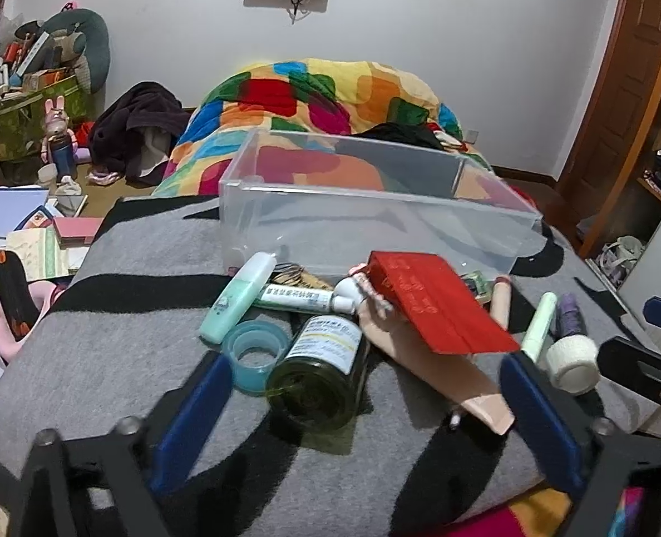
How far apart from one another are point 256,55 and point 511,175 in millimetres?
1902

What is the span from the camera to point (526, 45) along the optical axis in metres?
1.52

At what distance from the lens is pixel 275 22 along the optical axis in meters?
1.37

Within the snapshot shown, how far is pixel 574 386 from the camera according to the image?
0.17m

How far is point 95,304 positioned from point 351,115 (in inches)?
34.57

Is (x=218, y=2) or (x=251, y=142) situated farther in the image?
(x=218, y=2)

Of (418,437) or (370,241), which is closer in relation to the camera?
(418,437)

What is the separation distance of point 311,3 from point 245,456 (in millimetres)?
1829

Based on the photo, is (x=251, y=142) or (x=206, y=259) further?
(x=251, y=142)

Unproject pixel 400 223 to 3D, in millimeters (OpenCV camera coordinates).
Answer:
(51, -33, 244)

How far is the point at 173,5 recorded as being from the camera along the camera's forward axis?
1.19 metres

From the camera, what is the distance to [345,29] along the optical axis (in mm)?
1439

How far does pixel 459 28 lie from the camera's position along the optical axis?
4.781ft

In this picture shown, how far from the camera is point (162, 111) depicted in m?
0.84

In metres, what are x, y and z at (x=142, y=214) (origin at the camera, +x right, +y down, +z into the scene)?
(-0.197, -0.054, 0.314)

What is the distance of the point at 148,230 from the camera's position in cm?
28.8

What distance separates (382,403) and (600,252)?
5.608 ft
